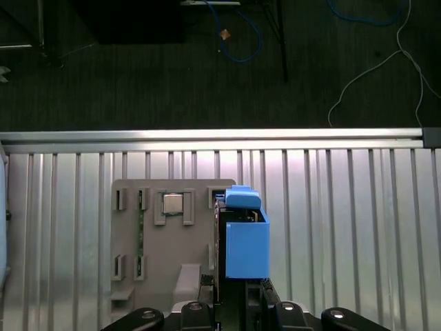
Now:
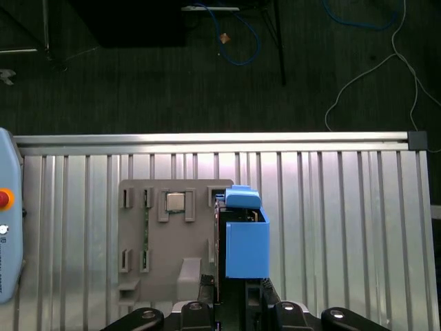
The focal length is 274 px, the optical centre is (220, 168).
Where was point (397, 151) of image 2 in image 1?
[412, 149]
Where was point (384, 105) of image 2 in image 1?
[388, 103]
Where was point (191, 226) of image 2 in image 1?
[190, 230]
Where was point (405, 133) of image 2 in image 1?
[419, 129]
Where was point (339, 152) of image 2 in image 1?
[349, 149]
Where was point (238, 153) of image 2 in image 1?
[240, 151]
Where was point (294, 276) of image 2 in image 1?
[301, 284]
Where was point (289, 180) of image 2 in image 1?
[296, 180]
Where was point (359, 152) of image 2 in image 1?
[370, 149]
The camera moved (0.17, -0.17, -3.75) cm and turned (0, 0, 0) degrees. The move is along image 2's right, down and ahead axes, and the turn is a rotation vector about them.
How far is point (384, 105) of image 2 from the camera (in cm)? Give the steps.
In image 1: (388, 103)
Lens distortion: small
With the camera's turn undone = (388, 103) rotated by (0, 0, 0) degrees = (388, 103)
Disparity in x = 388 - 384 = 4 px, too small to triangulate
Depth by eye ≈ 142.0 cm
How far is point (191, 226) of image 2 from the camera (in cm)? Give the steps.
In image 1: (190, 230)
Lens distortion: small
With the camera's turn undone = (190, 230) rotated by (0, 0, 0) degrees = (190, 230)
Disparity in y = 230 - 226 = 4 px, too small to triangulate
Depth by eye ≈ 49.3 cm
